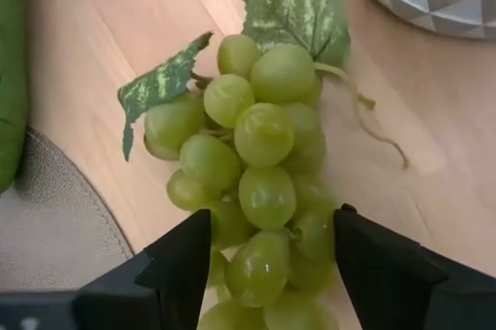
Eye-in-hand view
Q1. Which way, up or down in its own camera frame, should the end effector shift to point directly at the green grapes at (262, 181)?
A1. up

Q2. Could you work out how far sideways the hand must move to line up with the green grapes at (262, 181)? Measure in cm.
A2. left 0.6

